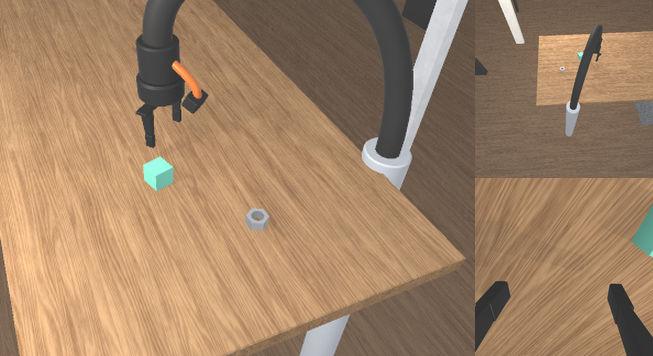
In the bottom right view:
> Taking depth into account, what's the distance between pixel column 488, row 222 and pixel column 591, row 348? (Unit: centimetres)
~19.1 centimetres
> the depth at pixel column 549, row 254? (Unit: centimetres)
~13.4 centimetres
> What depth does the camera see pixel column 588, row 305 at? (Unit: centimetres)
~15.7 centimetres
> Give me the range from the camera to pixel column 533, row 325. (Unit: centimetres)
~17.8 centimetres
